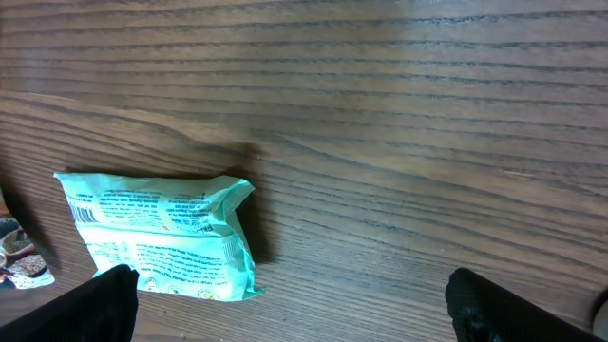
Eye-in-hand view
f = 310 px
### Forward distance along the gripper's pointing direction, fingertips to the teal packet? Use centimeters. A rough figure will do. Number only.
6

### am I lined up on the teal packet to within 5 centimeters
no

